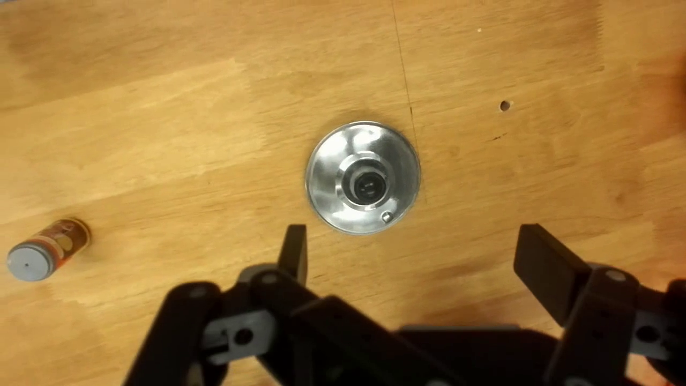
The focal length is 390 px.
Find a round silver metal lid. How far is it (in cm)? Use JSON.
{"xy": [363, 166], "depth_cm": 29.9}
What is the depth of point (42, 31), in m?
0.269
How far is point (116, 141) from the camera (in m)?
0.294
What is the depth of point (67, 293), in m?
0.322
